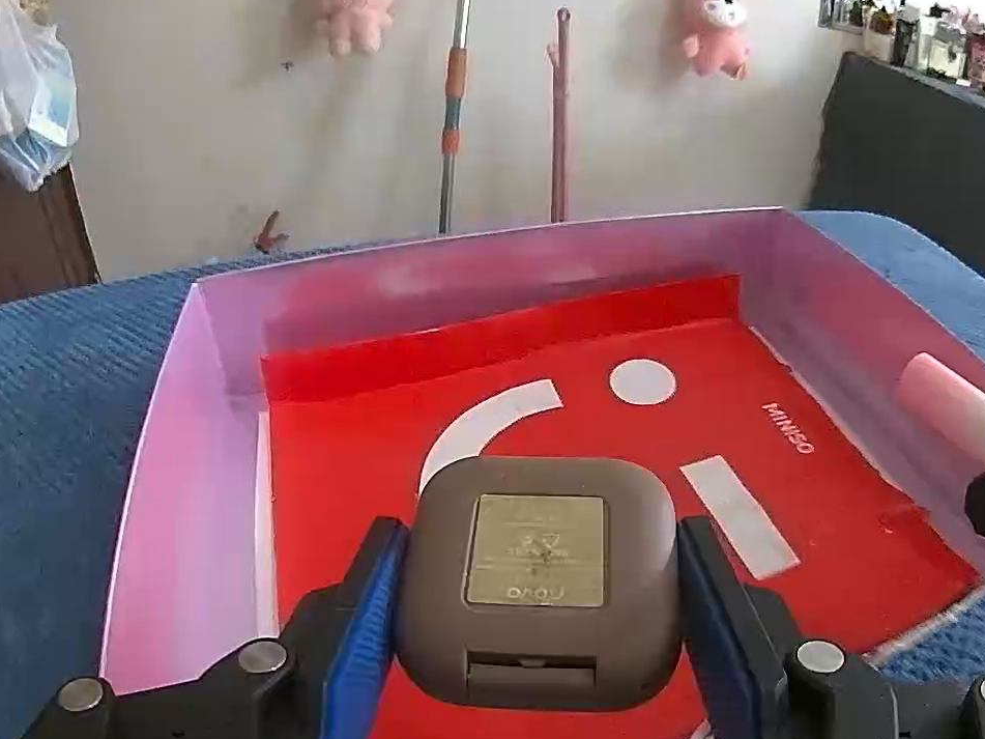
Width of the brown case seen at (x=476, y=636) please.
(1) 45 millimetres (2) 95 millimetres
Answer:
1
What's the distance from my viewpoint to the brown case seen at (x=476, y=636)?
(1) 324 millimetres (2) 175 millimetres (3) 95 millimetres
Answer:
3
